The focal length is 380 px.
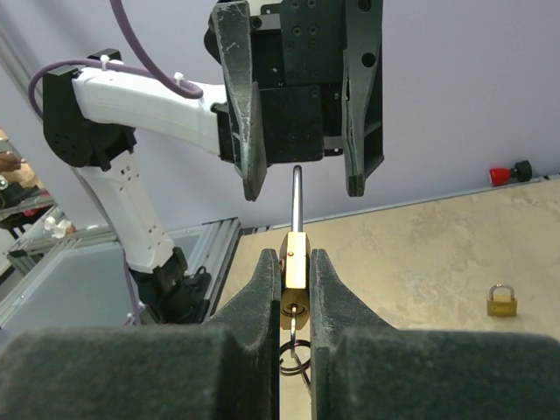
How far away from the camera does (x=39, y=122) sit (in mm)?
891

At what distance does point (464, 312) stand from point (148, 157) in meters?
0.719

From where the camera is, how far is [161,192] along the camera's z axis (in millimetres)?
937

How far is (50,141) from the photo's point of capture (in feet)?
1.543

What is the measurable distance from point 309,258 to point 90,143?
16.34 inches

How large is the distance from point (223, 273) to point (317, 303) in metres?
0.729

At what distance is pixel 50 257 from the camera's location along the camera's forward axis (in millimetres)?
1084

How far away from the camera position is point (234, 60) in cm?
21.9

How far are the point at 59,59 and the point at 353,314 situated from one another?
89.5 cm

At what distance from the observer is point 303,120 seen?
0.249 metres

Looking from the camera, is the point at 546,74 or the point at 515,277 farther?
the point at 546,74

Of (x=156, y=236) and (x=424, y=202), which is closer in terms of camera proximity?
(x=156, y=236)

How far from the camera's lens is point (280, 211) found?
0.914 m

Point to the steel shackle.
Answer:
(296, 197)

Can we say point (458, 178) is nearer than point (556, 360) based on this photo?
No

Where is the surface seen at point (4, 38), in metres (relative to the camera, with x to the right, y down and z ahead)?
(-0.527, -0.328, 0.757)

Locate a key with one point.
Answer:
[293,336]

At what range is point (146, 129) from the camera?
1.380 feet

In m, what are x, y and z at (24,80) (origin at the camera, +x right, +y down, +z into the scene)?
(-0.514, -0.261, 0.791)
